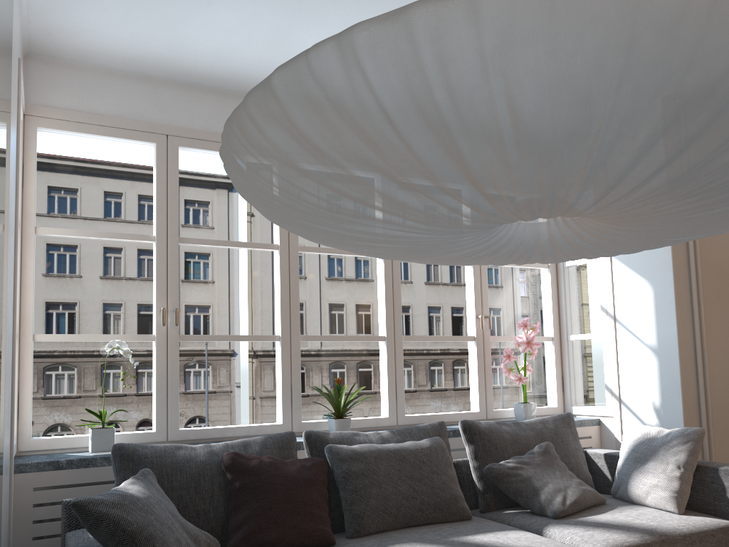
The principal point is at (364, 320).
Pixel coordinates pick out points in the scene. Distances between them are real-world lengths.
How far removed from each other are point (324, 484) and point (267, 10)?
84.5 inches

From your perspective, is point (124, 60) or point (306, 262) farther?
point (306, 262)

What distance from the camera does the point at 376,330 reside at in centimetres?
5361

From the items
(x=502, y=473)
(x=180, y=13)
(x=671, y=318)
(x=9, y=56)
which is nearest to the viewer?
(x=9, y=56)

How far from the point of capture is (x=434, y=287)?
53.4m

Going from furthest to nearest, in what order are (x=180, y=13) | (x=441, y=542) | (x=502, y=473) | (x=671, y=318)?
1. (x=671, y=318)
2. (x=502, y=473)
3. (x=180, y=13)
4. (x=441, y=542)

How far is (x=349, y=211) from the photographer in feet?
4.18

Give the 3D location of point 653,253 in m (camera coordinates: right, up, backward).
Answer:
(1.78, 0.41, -3.89)

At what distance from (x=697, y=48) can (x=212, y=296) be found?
189ft

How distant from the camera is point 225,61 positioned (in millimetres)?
3277

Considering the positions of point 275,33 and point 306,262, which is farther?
point 306,262

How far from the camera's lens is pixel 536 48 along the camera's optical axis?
824mm

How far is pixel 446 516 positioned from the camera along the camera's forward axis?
295 centimetres

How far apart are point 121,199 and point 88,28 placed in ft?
190

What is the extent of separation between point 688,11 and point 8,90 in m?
2.11

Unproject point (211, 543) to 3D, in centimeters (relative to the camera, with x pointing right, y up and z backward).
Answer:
(-60, -87, -246)

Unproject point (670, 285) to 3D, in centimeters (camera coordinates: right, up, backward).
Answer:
(184, 21, -377)

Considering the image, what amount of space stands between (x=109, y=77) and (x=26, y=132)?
1.72 feet

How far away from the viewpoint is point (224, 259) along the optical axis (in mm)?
56912

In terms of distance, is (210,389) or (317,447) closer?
(317,447)

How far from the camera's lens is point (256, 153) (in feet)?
3.85

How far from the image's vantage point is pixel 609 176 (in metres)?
1.05

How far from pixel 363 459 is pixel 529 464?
37.3 inches
